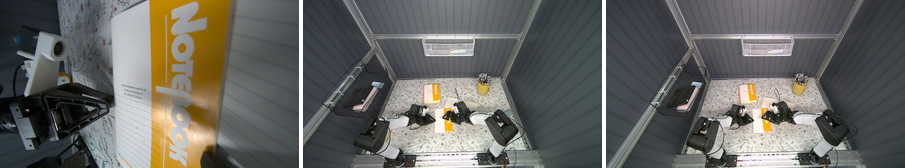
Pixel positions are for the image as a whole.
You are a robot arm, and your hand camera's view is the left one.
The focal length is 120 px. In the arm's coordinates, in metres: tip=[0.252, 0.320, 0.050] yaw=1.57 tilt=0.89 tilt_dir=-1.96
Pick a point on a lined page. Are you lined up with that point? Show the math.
Lined page: pixel (276, 76)
Spot straight below the gripper: (173, 139)
Offset right in the image ≈ 0.061 m
Offset up in the image ≈ 0.061 m
Image right, in the arm's axes = (cos(yaw), sin(yaw)) = (cos(1.57), sin(1.57)) = (0.001, 1.000)
Image up, in the arm's axes = (-sin(yaw), cos(yaw)) = (-1.000, 0.001)
Move = offset right * image right + offset up * image up = 0.061 * (0.001, 1.000) + 0.061 * (-1.000, 0.001) = (-0.061, 0.061) m
Target = tip + move = (0.252, 0.320) + (-0.061, 0.061) = (0.191, 0.381) m
Distance to move = sqrt((-0.061)^2 + 0.061^2) = 0.086 m
Lined up (within 0.02 m)? 0.086 >= 0.02, so no
